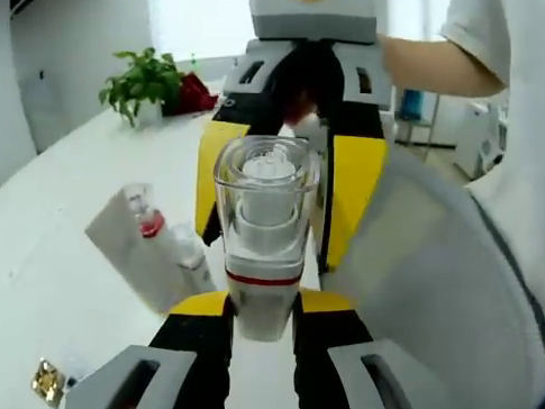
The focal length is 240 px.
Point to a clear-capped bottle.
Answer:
(265,235)

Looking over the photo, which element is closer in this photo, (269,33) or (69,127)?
(269,33)

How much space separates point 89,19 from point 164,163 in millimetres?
2659

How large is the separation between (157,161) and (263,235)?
65.6 centimetres

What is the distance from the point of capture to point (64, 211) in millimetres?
428

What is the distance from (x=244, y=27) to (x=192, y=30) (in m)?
0.515

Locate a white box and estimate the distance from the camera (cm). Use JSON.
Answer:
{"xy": [135, 244], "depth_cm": 20.4}

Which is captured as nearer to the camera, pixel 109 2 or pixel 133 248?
pixel 133 248

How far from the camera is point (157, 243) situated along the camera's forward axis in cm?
24.4

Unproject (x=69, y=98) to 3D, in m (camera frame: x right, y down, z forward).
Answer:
(-2.519, -1.277, 1.931)

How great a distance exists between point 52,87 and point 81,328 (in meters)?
3.398

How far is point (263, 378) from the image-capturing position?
222mm

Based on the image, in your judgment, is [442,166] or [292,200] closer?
[292,200]

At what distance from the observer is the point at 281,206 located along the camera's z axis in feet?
0.209

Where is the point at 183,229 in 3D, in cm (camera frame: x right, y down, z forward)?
(-9.5, 2.9, 24.5)

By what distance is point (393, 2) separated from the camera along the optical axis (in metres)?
1.555

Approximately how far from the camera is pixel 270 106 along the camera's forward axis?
115mm

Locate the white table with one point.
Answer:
[39, 273]

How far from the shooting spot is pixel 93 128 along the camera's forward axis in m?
0.954

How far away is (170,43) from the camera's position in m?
1.811
